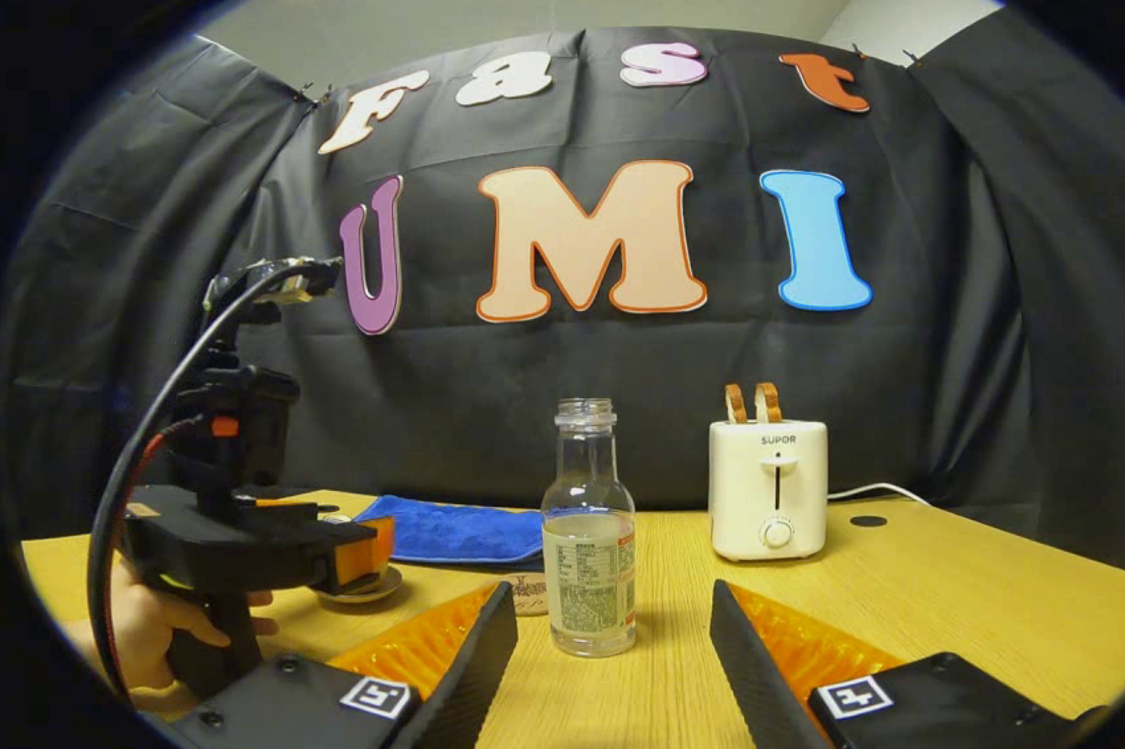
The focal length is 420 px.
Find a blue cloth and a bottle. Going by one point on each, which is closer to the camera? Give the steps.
Blue cloth: pixel (446, 533), depth ≈ 45.5 cm
Bottle: pixel (588, 500), depth ≈ 25.7 cm
Comparison: 25.7 < 45.5
Closer to the camera: bottle
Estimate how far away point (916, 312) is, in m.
0.604
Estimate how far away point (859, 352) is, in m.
0.619
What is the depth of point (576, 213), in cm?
62.2
